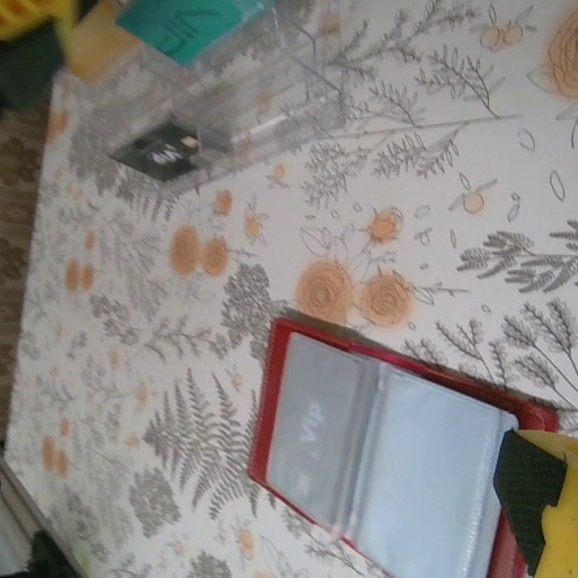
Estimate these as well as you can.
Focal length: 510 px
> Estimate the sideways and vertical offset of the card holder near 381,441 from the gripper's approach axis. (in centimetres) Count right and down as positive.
[6.9, 11.4]
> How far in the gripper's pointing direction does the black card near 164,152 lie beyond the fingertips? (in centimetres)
31.2
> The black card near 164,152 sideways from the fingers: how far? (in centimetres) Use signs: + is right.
-5.7
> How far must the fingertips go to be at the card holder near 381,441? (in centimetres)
17.9
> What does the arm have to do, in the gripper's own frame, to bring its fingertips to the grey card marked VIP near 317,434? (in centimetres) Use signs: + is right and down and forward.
[4.1, 13.1, 14.3]
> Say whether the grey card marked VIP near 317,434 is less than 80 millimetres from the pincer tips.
No
